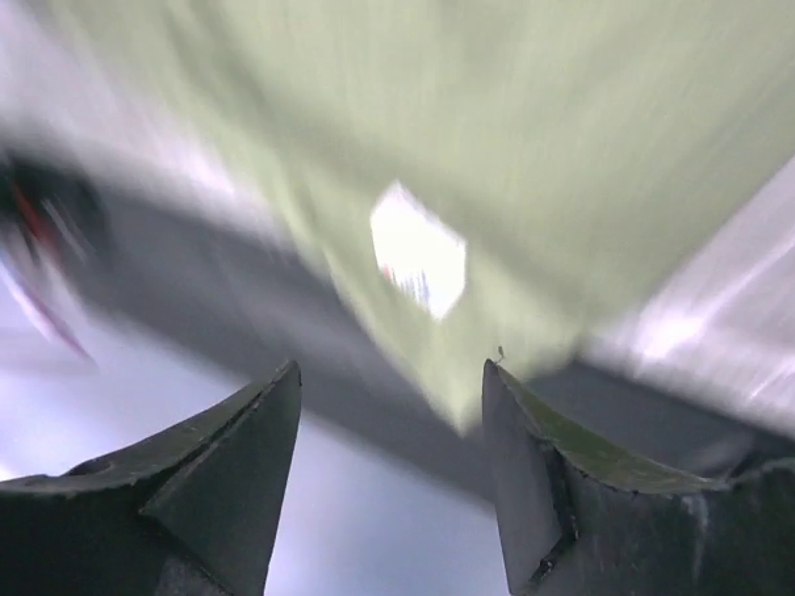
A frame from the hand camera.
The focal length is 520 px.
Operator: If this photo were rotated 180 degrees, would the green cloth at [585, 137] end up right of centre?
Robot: no
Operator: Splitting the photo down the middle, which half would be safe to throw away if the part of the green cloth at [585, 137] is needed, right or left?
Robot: left
